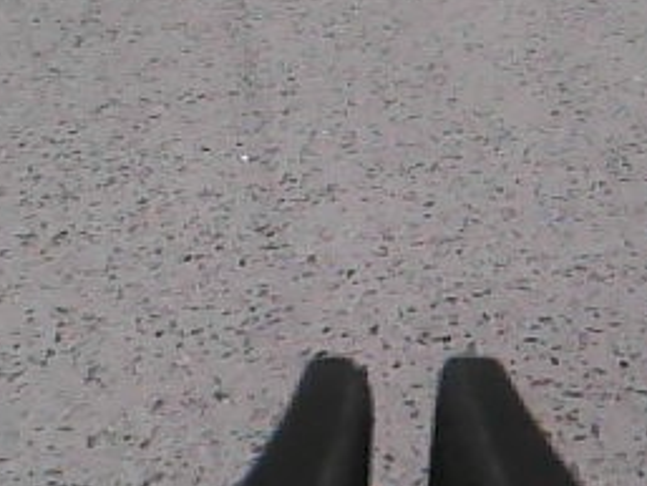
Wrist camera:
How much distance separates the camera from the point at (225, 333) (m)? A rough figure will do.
0.27 meters
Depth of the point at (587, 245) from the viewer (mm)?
283 millimeters
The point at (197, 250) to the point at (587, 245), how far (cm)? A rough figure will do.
9 centimeters
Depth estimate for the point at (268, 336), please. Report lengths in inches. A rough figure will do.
10 inches
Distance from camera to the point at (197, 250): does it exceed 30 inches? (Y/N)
N
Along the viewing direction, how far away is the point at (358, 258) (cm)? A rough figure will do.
29 centimeters
